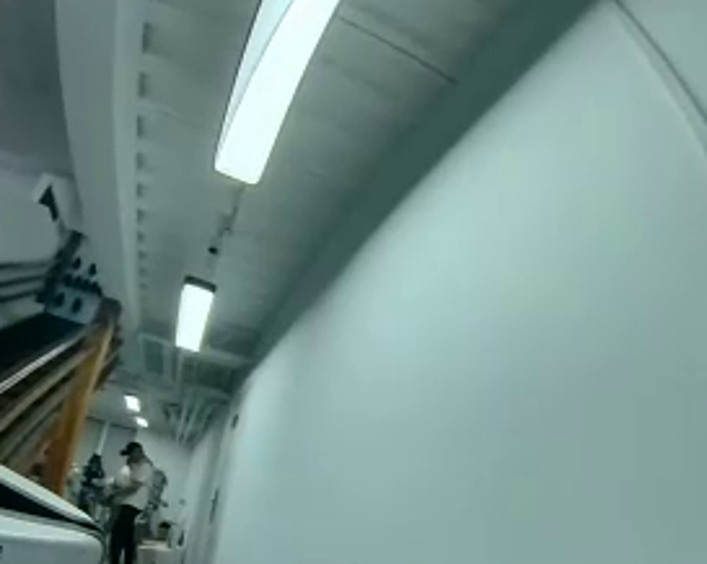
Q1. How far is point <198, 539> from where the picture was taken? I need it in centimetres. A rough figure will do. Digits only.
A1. 295

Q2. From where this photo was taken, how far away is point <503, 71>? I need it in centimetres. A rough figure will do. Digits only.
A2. 105

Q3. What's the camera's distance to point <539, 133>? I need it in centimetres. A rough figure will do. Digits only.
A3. 80

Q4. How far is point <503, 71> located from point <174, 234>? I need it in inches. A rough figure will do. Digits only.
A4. 80

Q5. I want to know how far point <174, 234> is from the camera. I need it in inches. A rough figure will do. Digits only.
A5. 93

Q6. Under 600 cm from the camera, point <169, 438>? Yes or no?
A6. yes

